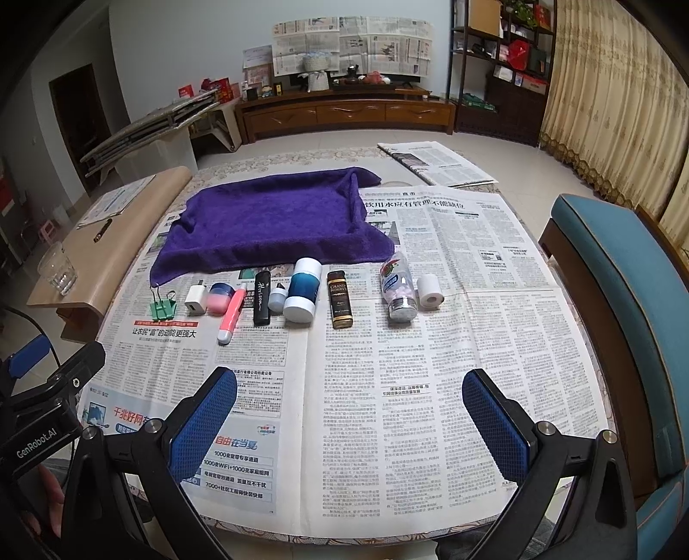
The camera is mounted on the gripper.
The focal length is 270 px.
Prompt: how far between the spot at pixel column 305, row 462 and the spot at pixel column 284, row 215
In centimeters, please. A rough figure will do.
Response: 38 centimeters

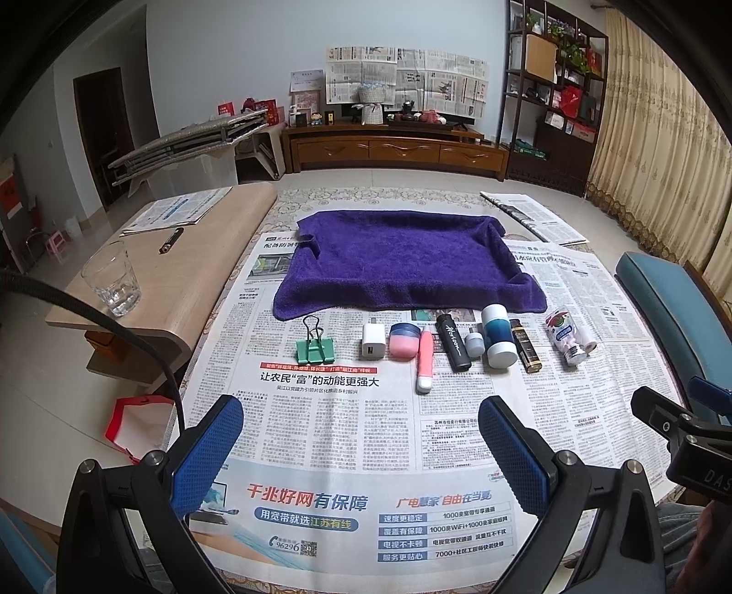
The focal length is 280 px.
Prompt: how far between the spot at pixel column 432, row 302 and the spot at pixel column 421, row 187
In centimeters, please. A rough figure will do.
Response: 170 centimeters

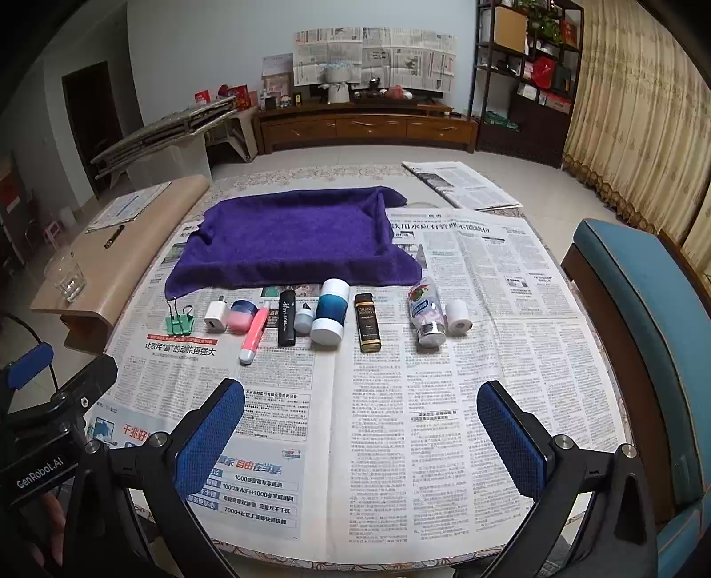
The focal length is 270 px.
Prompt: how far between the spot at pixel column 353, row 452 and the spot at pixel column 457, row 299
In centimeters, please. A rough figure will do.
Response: 24 centimeters

